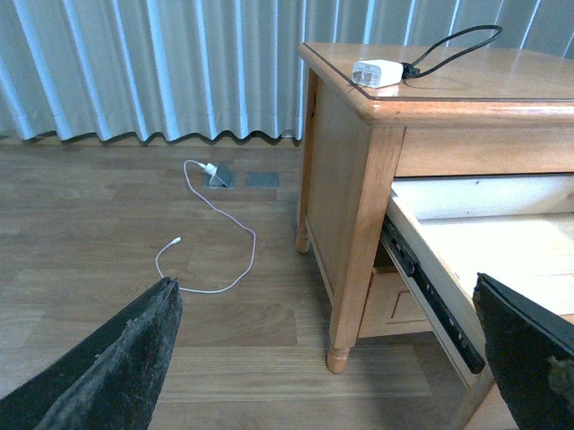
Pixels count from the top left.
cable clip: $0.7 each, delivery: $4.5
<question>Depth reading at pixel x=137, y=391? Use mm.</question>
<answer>80 mm.</answer>
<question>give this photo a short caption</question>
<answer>wooden desk and a loose white cord on the floor</answer>
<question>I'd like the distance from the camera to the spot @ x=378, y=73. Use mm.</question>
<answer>382 mm.</answer>
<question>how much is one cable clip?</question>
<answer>$0.7 each</answer>
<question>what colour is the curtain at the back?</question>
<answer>it's a pale blue.</answer>
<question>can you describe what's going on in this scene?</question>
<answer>a wooden desk stands on a wood-look floor, with a small white block on a black cable lying on top and an open compartment below. a thin white cord trails across the floor from a small metal fitting, and there's a pleated curtain along the back. dark gripper fingers poke in at the bottom corners.</answer>
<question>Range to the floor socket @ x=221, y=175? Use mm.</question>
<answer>1335 mm.</answer>
